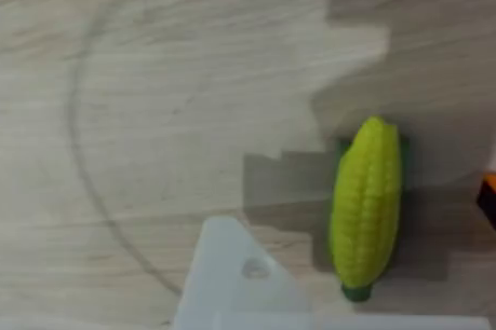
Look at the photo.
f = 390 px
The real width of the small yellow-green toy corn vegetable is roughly 32 mm.
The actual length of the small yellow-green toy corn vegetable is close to 96 mm.
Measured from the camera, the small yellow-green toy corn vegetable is 178 mm away.
